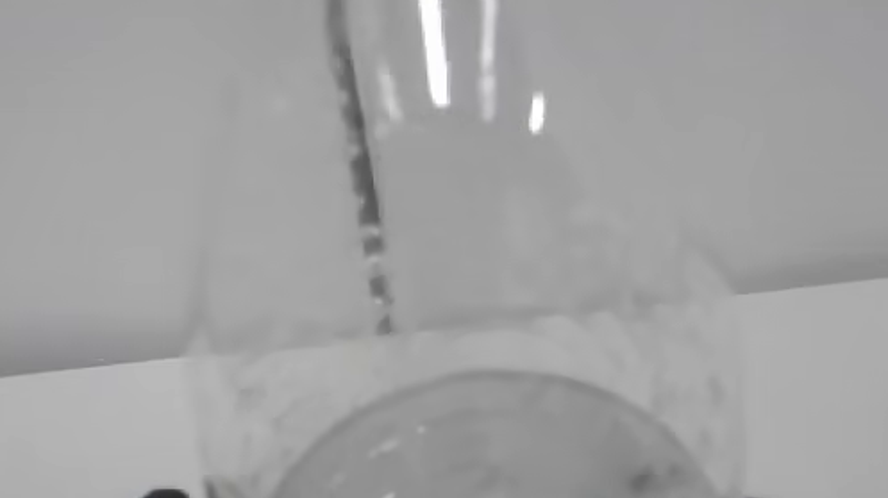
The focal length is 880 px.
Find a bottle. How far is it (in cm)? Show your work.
Pixel: (511, 313)
Edge pixels: (197, 331), (733, 331)
Apparent size = 733 − 197 = 536 px
Real size ≈ 23.5 cm
Distance = focal length × real size ÷ apparent size = 880 × 23.5 ÷ 536 = 38.6 cm
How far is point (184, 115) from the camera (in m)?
0.344
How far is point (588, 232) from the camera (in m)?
0.387
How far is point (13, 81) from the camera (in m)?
0.333
